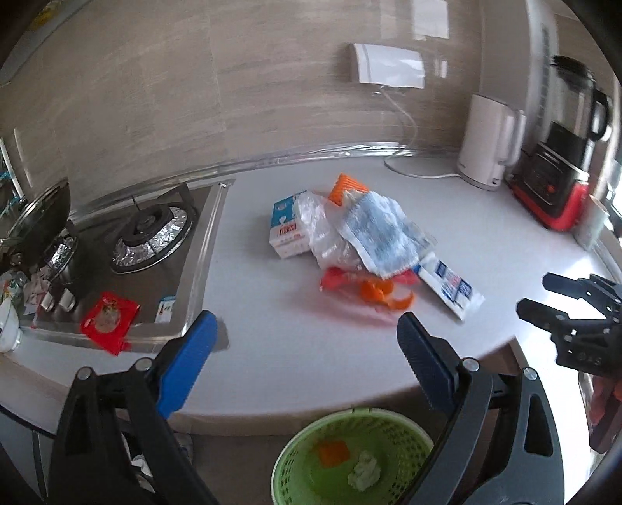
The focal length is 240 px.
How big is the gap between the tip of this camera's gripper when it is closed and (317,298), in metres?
0.180

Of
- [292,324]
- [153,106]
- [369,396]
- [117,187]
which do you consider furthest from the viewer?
[117,187]

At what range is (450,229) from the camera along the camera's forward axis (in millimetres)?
391

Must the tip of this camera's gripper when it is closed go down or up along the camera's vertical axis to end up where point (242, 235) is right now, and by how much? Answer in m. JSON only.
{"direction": "up", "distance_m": 0.066}

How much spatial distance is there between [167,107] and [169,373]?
0.653 m

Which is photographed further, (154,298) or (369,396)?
(154,298)

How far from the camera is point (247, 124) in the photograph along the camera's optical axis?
540 millimetres

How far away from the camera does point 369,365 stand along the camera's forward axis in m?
0.237

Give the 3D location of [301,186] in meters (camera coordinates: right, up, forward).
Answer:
(-0.013, 0.150, 0.526)

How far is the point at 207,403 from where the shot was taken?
0.209 metres

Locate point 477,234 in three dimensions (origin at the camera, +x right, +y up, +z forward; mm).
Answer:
(330, 37, 378)

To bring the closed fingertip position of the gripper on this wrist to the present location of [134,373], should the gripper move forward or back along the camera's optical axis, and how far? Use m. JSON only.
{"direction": "back", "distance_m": 0.070}

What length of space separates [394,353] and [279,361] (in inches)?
5.14

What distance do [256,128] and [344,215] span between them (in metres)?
0.399

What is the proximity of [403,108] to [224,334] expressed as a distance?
2.272ft

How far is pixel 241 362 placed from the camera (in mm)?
247

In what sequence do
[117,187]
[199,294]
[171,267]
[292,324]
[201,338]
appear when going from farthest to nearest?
[117,187] → [171,267] → [199,294] → [292,324] → [201,338]

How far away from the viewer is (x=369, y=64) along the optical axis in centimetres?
42.2

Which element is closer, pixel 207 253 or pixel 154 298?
pixel 154 298

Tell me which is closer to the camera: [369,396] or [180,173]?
[369,396]

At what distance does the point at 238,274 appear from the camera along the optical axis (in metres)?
0.346

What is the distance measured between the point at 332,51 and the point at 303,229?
481 millimetres

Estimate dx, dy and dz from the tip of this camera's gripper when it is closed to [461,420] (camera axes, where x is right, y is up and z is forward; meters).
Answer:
(0.043, -0.012, -0.087)

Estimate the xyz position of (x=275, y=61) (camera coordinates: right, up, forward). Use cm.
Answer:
(-7.5, 46.0, 43.5)

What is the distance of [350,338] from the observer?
0.263 metres

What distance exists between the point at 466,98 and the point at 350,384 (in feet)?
2.753

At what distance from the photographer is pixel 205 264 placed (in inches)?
14.25
